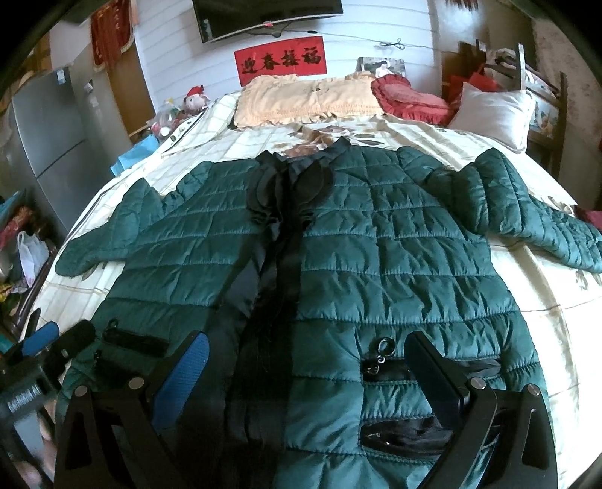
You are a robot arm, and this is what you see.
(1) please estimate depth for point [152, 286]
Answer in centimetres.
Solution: 21.1 centimetres
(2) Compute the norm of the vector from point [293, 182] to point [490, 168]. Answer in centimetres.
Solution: 26.8 centimetres
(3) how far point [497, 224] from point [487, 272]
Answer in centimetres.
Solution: 5.9 centimetres
